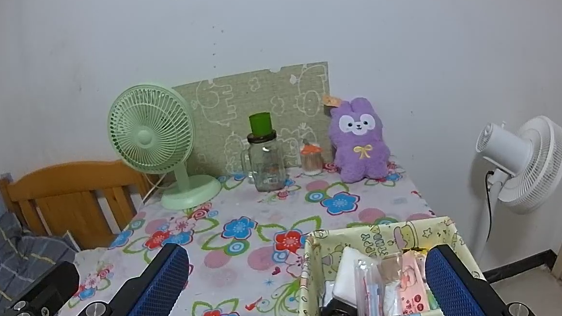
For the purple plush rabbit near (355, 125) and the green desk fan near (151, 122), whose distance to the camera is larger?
the purple plush rabbit
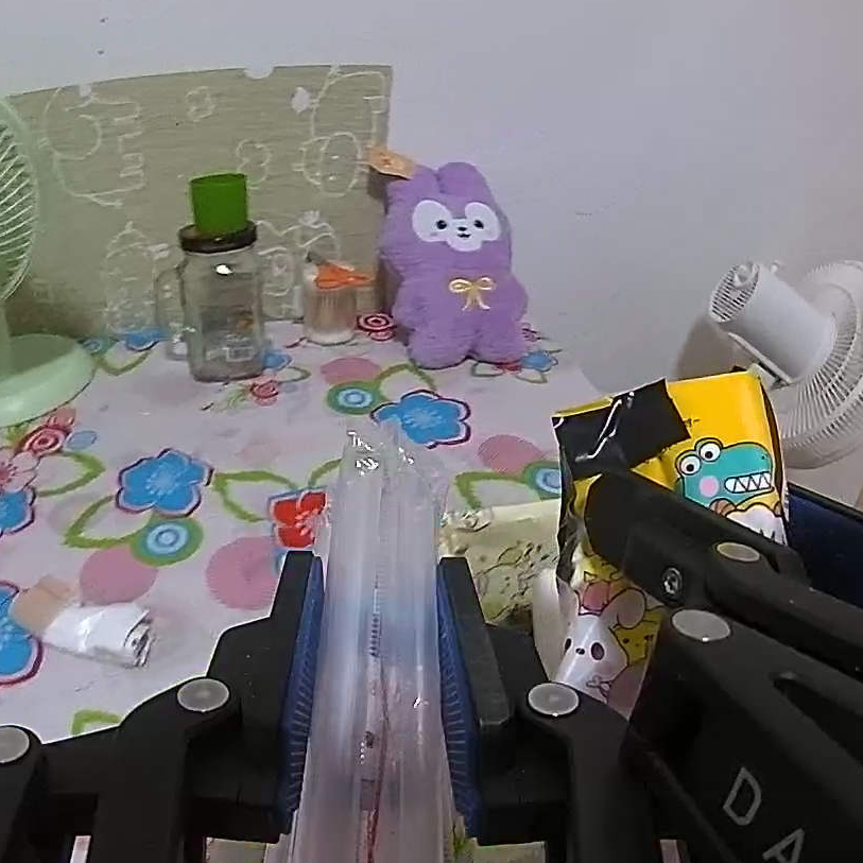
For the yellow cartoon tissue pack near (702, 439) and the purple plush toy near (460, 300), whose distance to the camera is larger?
the purple plush toy
